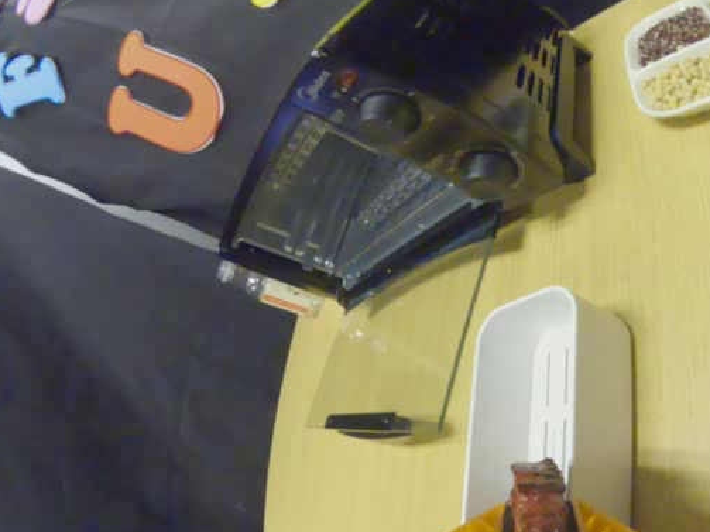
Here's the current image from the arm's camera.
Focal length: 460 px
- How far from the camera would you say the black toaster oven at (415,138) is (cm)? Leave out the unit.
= 26.0
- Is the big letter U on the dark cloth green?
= No, it's orange.
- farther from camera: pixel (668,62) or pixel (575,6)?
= pixel (575,6)
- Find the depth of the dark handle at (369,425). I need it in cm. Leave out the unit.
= 33.3
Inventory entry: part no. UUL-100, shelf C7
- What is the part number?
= UUL-100
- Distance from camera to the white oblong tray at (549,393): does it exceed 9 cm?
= yes
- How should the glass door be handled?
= Gently, by its handle.
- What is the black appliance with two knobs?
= It is a toaster oven.
